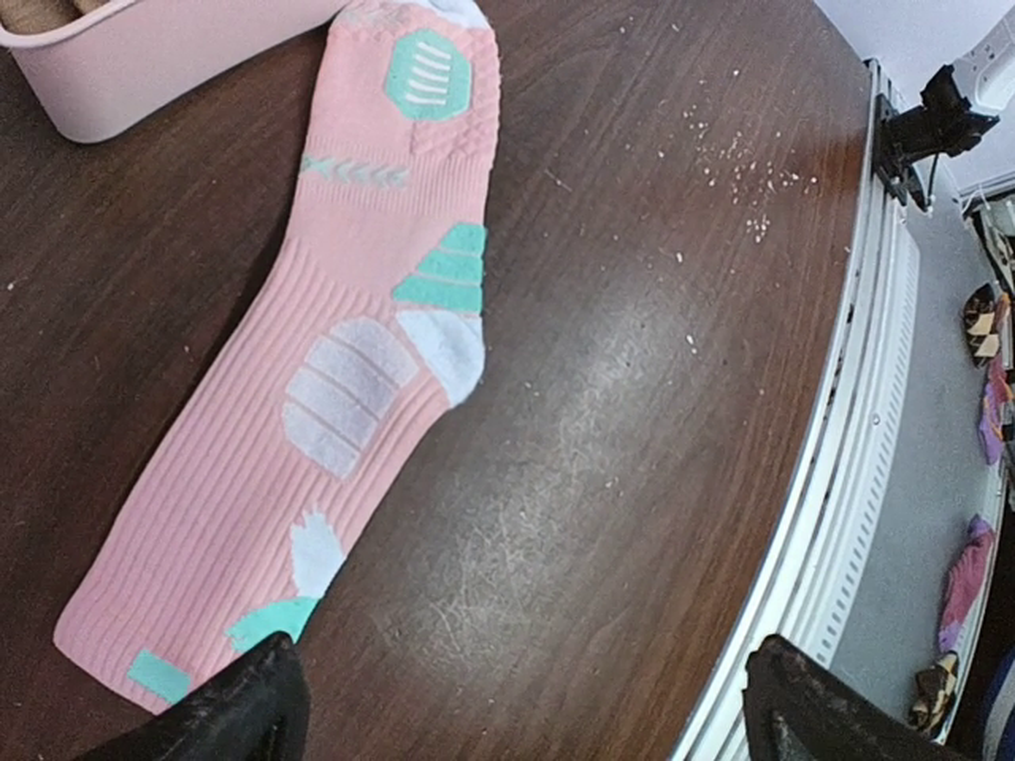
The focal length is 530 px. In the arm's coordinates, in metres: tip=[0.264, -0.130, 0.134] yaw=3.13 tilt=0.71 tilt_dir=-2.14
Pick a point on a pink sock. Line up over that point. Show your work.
Pink sock: pixel (341, 365)
Spot straight below the gripper: (396, 569)
Error right in the image ≈ -0.027 m
Error up in the image ≈ 0.081 m
Image right, in the arm's axes = (cos(yaw), sin(yaw)) = (cos(3.13), sin(3.13)) = (-1.000, 0.012)
Image up, in the arm's axes = (-sin(yaw), cos(yaw)) = (-0.012, -1.000)
Move = error right * image right + error up * image up = -0.027 * (-1.000, 0.012) + 0.081 * (-0.012, -1.000) = (0.026, -0.081) m
Goal = tip + move = (0.264, -0.130) + (0.026, -0.081) = (0.290, -0.211) m
Distance to move = sqrt(0.026^2 + (-0.081)^2) = 0.085 m
Lined up before the move (within 0.02 m)? 0.085 >= 0.02, so no
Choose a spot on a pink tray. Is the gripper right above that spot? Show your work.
Pink tray: pixel (143, 72)
Spot straight below the gripper: (396, 569)
Error right in the image ≈ -0.133 m
Error up in the image ≈ 0.196 m
Image right, in the arm's axes = (cos(yaw), sin(yaw)) = (cos(3.13), sin(3.13)) = (-1.000, 0.012)
Image up, in the arm's axes = (-sin(yaw), cos(yaw)) = (-0.012, -1.000)
Move = error right * image right + error up * image up = -0.133 * (-1.000, 0.012) + 0.196 * (-0.012, -1.000) = (0.131, -0.198) m
Goal = tip + move = (0.264, -0.130) + (0.131, -0.198) = (0.395, -0.328) m
Distance to move = sqrt(0.131^2 + (-0.198)^2) = 0.237 m
Lined up (within 0.02 m)? 0.237 >= 0.02, so no
